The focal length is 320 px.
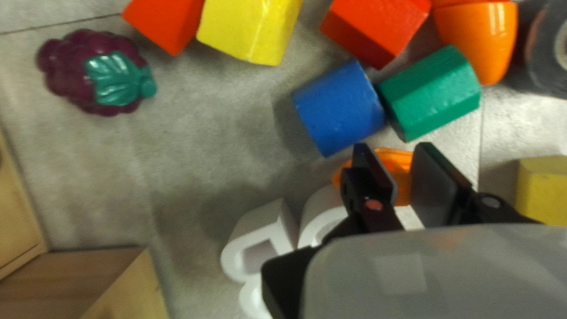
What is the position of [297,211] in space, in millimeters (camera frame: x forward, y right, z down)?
(218, 11, 34)

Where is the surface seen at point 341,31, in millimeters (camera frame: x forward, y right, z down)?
(163, 31, -67)

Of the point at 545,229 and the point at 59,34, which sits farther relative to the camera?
the point at 59,34

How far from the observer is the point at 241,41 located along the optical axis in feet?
0.511

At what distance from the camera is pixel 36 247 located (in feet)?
0.771

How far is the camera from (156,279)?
9.63 inches

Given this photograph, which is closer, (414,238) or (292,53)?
(414,238)

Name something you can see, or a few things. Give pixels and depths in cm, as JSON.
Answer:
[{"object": "blue block", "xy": [340, 109], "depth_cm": 16.6}, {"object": "green block", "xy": [434, 92], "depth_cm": 15.5}]

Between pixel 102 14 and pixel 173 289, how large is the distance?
19.9 cm

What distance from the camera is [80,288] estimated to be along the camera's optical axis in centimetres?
19.4

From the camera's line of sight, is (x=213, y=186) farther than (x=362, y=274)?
Yes

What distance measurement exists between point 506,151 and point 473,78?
69mm

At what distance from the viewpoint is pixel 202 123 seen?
8.17 inches

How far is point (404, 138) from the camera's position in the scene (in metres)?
0.168

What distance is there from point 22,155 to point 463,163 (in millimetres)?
301

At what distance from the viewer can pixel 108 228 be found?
239 millimetres

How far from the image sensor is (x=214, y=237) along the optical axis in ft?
0.758

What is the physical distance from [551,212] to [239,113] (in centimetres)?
18.5
